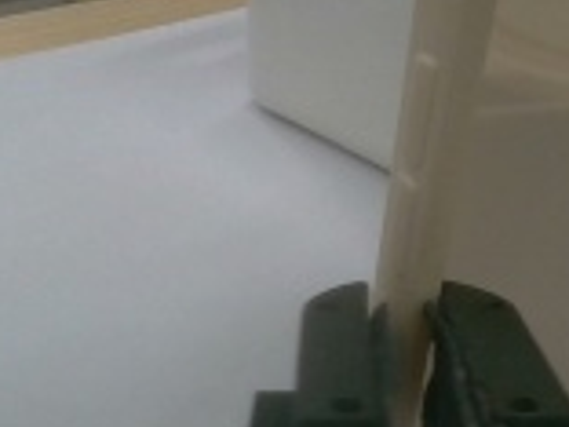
closest to lens, the spot at pixel (45, 166) or the spot at pixel (82, 89): the spot at pixel (45, 166)
the spot at pixel (330, 104) distance to camera: 0.349 meters
Euclidean distance the spot at pixel (220, 122) to the spot at pixel (111, 388): 0.173 meters
